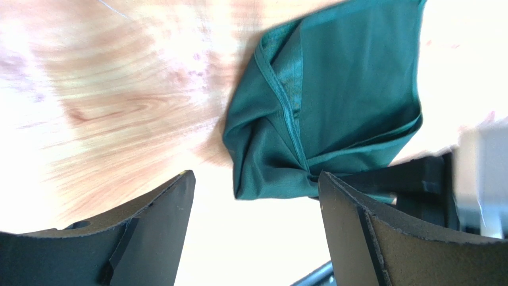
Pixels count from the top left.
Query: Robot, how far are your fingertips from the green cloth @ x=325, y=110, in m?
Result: 0.129 m away.
